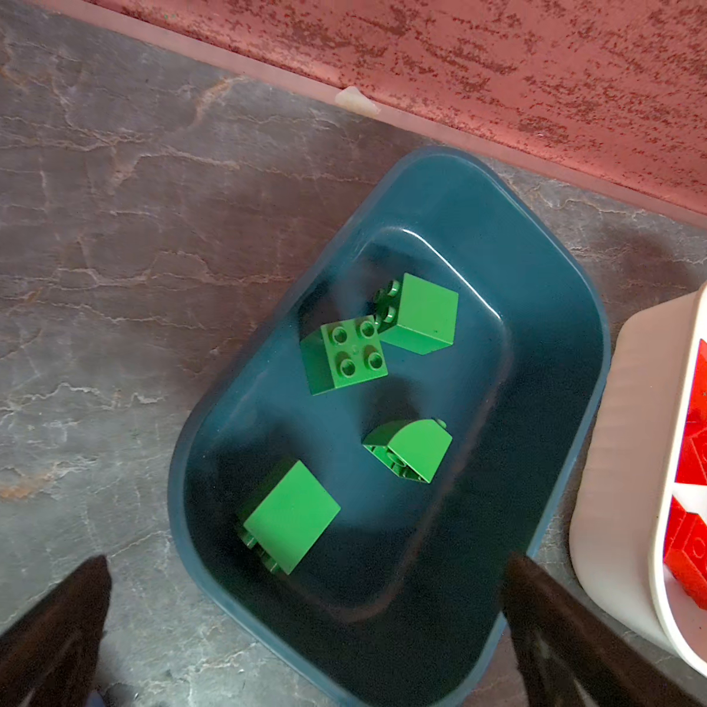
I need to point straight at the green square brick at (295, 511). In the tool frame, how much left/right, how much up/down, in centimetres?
left 0.3 cm; down 6.2 cm
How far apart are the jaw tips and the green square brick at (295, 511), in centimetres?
9.9 cm
